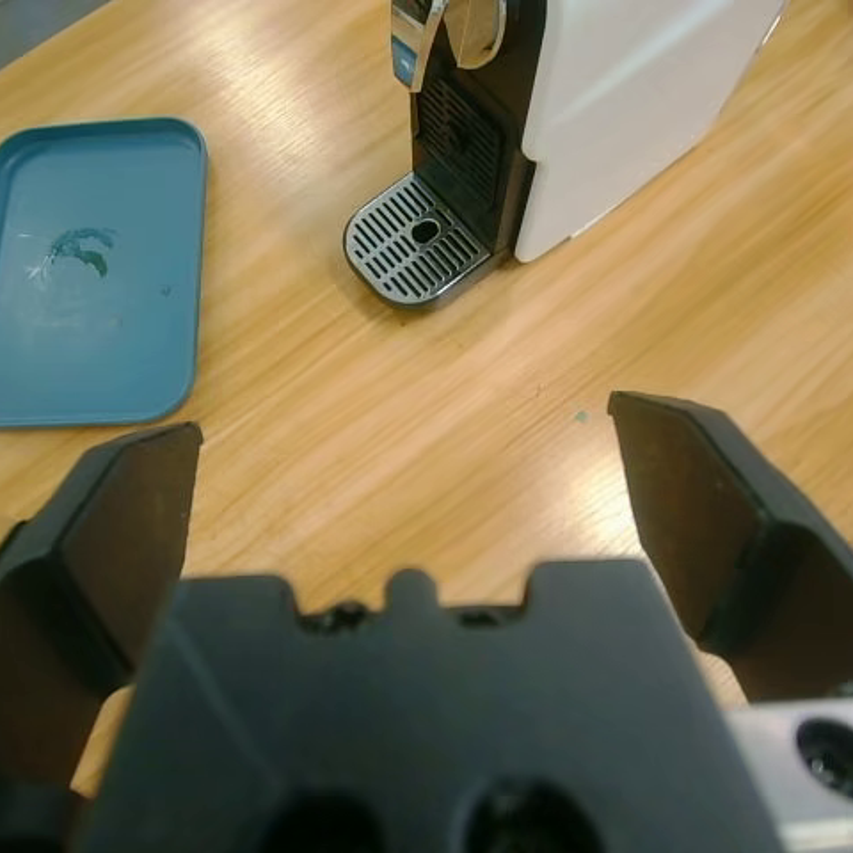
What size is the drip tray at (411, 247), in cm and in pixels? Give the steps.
Real size ≈ 7.4 cm
Edges: (373, 286), (452, 212)
Size in the image = sqrt((452 - 373)^2 + (286 - 212)^2) = 108 px
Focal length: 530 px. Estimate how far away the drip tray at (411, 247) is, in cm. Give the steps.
Distance from the camera = focal length * real size / size in the image = 530 * 7.4 / 108 = 36.3 cm
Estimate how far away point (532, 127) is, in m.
0.242
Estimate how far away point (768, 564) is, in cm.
7.4
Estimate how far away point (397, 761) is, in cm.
4.2
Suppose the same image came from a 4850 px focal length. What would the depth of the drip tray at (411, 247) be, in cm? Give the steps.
Distance from the camera = focal length * real size / size in the image = 4850 * 7.4 / 108 = 332.3 cm
